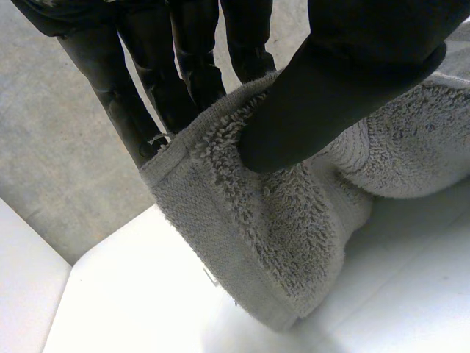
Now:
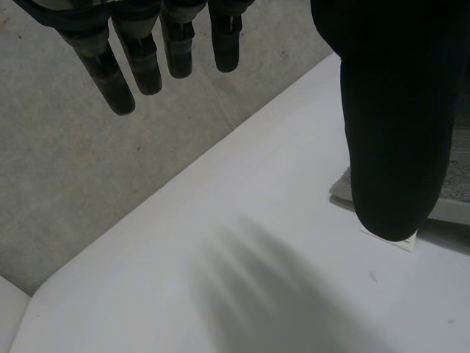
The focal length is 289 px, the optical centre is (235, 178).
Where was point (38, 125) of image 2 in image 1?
[90, 113]
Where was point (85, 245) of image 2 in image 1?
[120, 224]
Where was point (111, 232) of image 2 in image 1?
[145, 214]
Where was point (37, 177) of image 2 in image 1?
[85, 159]
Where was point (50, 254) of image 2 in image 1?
[89, 229]
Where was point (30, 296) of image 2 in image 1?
[71, 265]
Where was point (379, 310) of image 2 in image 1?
[389, 273]
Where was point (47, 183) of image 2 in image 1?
[93, 165]
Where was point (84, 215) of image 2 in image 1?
[122, 197]
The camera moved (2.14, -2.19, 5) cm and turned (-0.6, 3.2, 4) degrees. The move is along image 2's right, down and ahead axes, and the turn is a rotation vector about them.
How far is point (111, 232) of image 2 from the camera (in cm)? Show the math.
In image 1: (145, 214)
Lens distortion: small
Corrected for the turn = (145, 214) rotated by (0.6, -3.2, -4) degrees = (130, 218)
Disparity in x = 130 - 111 = 19 px
Pixels from centre = 130 - 235 = -105 px
Depth = (focal length × move right - pixels from centre × move ahead) / disparity = (289 × 2.14 - (-105) × 5) / 19 = (618.46 - (-525)) / 19 = 1143.46 / 19 = 60.2 cm
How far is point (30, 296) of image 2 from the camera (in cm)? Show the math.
In image 1: (71, 265)
Lens distortion: small
Corrected for the turn = (71, 265) rotated by (0.6, -3.2, -4) degrees = (56, 277)
Disparity in x = 56 - 30 = 26 px
Pixels from centre = 56 - 235 = -179 px
Depth = (focal length × move right - pixels from centre × move ahead) / disparity = (289 × 2.14 - (-179) × 5) / 26 = (618.46 - (-895)) / 26 = 1513.46 / 26 = 58.2 cm
